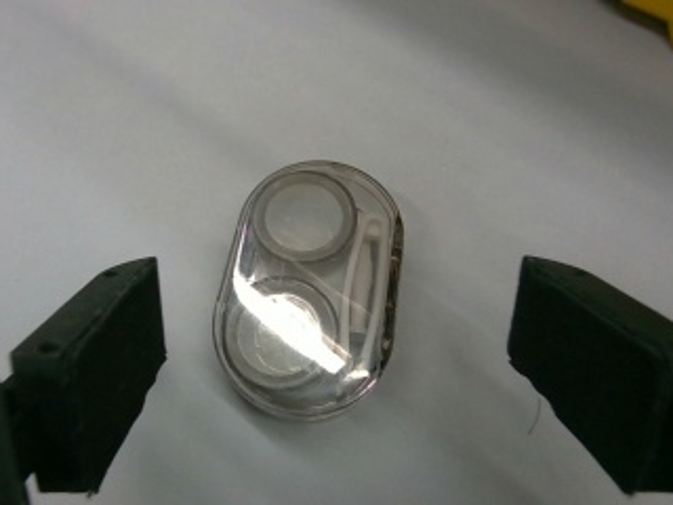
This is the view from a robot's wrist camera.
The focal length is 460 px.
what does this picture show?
a small clear case with rounded ends sits on a pale surface between two dark gripper fingers.

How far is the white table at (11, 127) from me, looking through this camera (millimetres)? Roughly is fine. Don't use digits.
one hundred thirty-eight millimetres

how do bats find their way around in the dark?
most bats make high-pitched calls and listen for the echoes.

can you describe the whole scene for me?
a small see-through case lies on a plain pale surface, with two round parts and a thin pale tweezer-like piece inside and a bright reflection on its lid. dark gripper fingers come in from the left and right. a bit of something yellow pokes in at the top right corner.

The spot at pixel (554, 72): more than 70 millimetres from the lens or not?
yes

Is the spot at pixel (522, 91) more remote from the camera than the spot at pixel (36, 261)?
yes

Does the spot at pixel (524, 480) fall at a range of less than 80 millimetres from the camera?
no

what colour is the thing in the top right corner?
yellow

